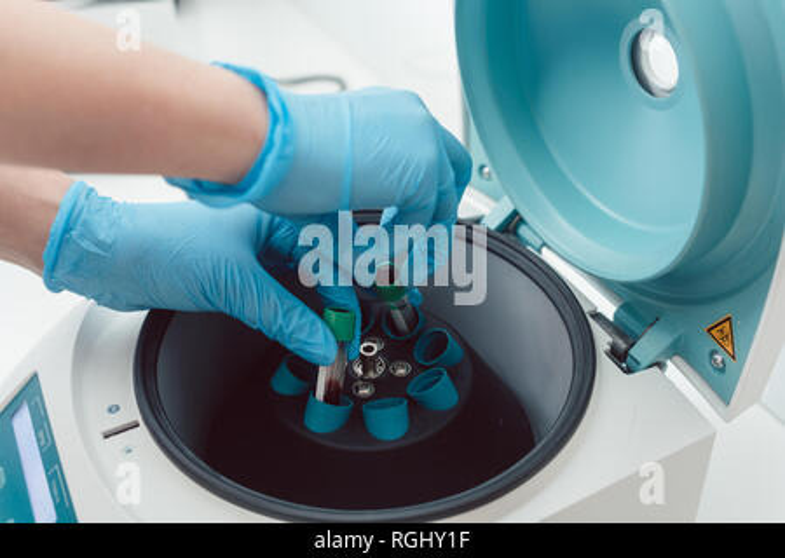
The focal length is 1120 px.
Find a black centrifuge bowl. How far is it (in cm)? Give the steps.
Position in the image: (386, 483)
Endpoints: (152, 435), (592, 379)
Size in the image = √((592 − 152)² + (435 − 379)²) = 444 px
Real size ≈ 29.8 cm
Distance = focal length × real size / size in the image = 1120 × 29.8 / 444 = 75.2 cm
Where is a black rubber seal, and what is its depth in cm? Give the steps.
Position in the image: (393, 513)
Endpoints: (163, 450), (592, 377)
Size in the image = √((592 − 163)² + (450 − 377)²) = 435 px
Real size ≈ 25.8 cm
Distance = focal length × real size / size in the image = 1120 × 25.8 / 435 = 66.4 cm
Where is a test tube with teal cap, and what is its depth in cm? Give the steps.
Position in the image: (341, 360)
Endpoints: (328, 403), (342, 309)
Size in the image = √((342 − 328)² + (403 − 309)²) = 95 px
Real size ≈ 6.3 cm
Distance = focal length × real size / size in the image = 1120 × 6.3 / 95 = 74.3 cm
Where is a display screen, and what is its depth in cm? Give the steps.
Position in the image: (34, 466)
Endpoints: (20, 407), (47, 522)
Size in the image = √((47 − 20)² + (522 − 407)²) = 118 px
Real size ≈ 7.1 cm
Distance = focal length × real size / size in the image = 1120 × 7.1 / 118 = 67.4 cm
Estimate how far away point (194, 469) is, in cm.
63.0
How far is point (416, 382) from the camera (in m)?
0.758
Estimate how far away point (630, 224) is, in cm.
70.8
